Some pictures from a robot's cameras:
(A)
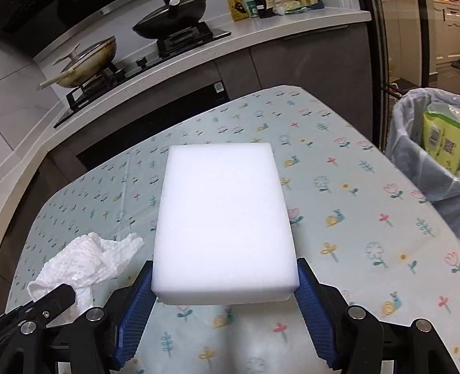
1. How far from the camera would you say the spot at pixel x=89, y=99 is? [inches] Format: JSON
{"result_in": 32}
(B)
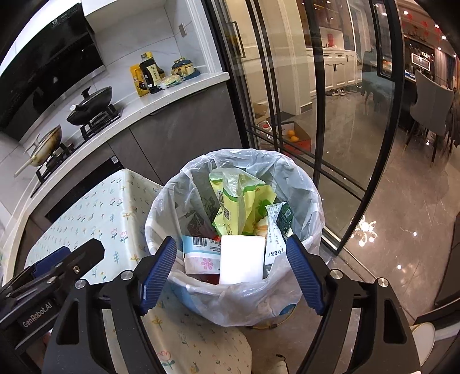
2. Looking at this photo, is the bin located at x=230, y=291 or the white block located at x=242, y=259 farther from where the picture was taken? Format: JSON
{"result": "white block"}
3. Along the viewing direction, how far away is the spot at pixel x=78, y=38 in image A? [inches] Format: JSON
{"result_in": 37}
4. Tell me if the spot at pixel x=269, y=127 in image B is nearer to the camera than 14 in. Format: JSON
{"result": false}
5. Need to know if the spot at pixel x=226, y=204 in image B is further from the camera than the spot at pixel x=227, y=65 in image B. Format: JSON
{"result": false}
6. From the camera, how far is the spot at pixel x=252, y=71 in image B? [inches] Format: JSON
{"result_in": 27}
